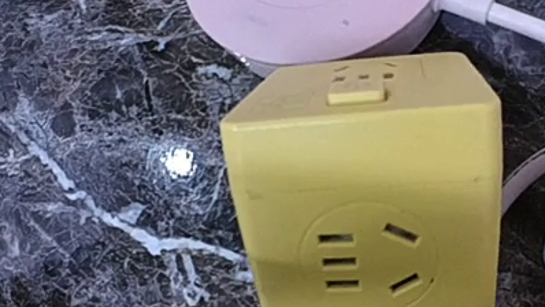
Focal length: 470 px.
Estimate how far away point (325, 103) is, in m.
0.095
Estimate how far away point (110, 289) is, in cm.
17.5
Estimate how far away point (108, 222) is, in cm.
18.0
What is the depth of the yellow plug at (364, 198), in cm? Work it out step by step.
True size ~ 5.3 cm
Endpoints: (236, 206), (500, 190)
Size in the image = sqrt((500 - 236)**2 + (206 - 190)**2) = 264 px
Distance = focal length * true size / size in the image = 470 * 5.3 / 264 = 9.4 cm
